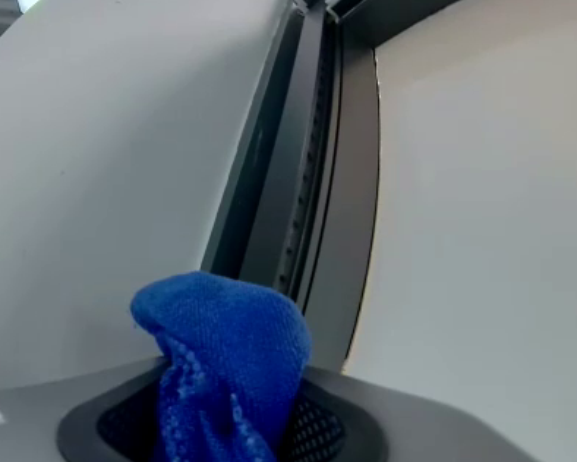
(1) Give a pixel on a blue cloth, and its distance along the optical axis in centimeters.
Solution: (216, 426), 6.0 cm
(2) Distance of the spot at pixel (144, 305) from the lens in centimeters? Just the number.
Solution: 8.1
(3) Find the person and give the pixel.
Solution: not in view
